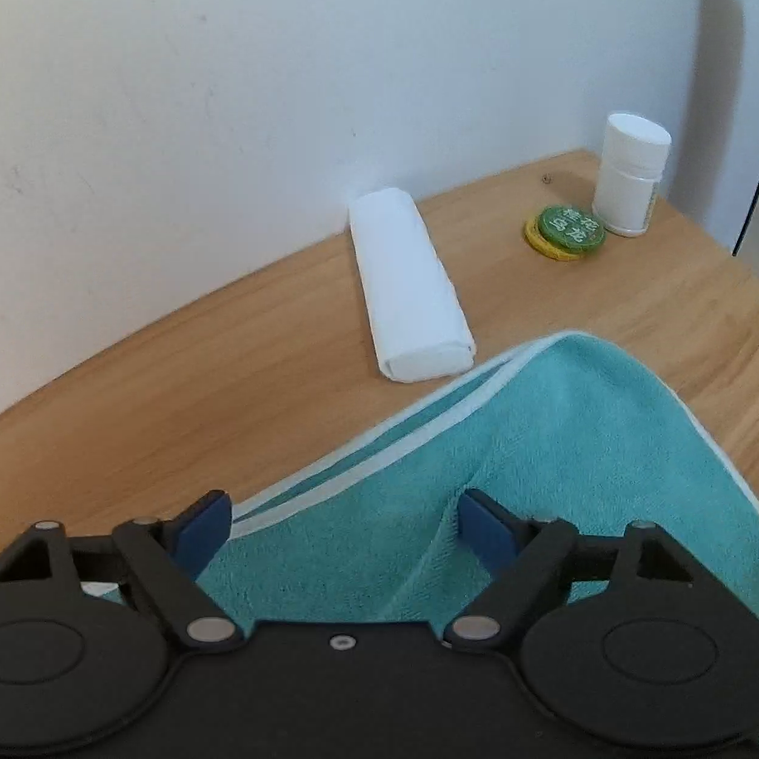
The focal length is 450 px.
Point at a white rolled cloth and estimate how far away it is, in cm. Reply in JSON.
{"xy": [412, 287], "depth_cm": 21.2}
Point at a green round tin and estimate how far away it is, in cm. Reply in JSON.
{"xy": [567, 232], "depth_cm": 23.2}
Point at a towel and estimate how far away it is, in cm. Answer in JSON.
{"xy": [558, 456], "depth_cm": 16.7}
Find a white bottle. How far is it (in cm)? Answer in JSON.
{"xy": [630, 171], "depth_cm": 21.6}
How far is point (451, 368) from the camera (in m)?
0.199
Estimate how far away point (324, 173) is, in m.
0.233
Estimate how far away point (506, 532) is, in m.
0.106
